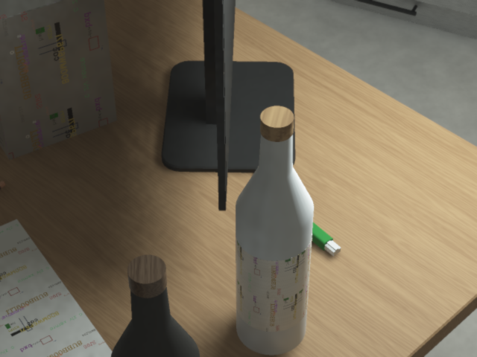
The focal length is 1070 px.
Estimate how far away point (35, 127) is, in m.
1.350
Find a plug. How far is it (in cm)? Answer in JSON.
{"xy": [324, 240], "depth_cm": 124.0}
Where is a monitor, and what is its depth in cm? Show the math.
Pixel: (199, 111)
Edge pixels: (167, 105), (294, 105)
Size in pixels = 294 - 167 = 127 px
Real size ≈ 16.8 cm
Distance = focal length · real size / size in pixels = 1070 · 16.8 / 127 = 141.5 cm
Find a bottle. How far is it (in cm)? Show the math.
Pixel: (273, 244)
Edge pixels: (235, 230), (311, 230)
Size in pixels = 311 - 235 = 76 px
Real size ≈ 7.4 cm
Distance = focal length · real size / size in pixels = 1070 · 7.4 / 76 = 104.2 cm
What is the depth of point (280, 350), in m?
1.136
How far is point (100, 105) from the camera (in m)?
1.385
